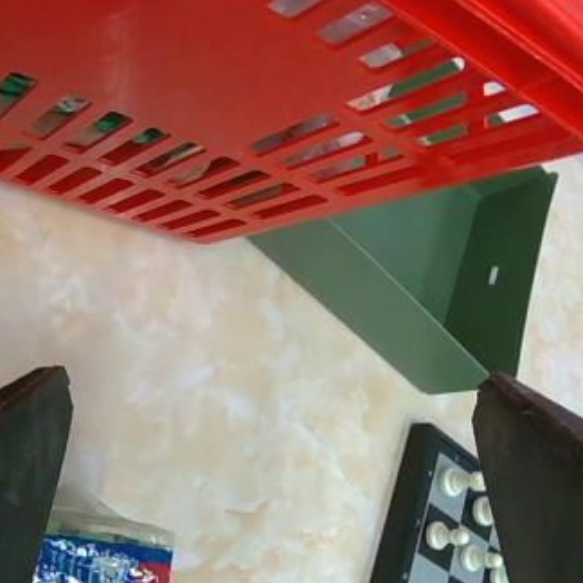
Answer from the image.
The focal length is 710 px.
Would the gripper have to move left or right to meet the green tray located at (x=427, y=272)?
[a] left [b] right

b

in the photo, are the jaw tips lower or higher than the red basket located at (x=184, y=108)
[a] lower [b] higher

a

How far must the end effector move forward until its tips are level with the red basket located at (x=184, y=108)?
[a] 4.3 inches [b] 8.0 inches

a

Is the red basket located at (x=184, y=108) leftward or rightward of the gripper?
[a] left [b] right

a

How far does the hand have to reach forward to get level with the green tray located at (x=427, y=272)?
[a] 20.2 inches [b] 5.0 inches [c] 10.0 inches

c

